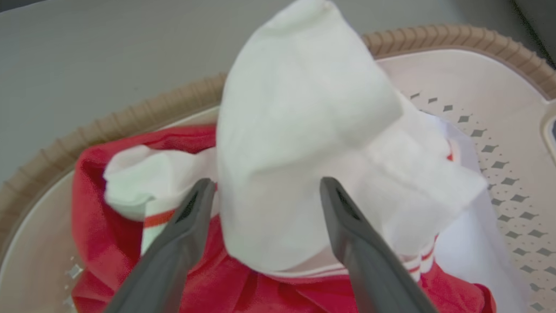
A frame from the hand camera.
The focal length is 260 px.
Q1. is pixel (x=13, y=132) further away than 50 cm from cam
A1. no

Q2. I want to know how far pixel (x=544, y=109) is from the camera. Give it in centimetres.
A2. Along the camera's viewing axis, pixel (x=544, y=109) is 15.1 cm out.

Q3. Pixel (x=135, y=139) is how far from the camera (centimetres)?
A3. Along the camera's viewing axis, pixel (x=135, y=139) is 11.2 cm out.

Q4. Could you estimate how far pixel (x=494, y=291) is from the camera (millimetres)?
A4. Pixel (x=494, y=291) lies at roughly 192 mm from the camera.

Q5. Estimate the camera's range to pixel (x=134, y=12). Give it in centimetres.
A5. The estimated depth of pixel (x=134, y=12) from the camera is 28.1 cm.

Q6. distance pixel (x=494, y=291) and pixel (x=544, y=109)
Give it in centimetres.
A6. The vector from pixel (x=494, y=291) to pixel (x=544, y=109) has a length of 13.2 cm.

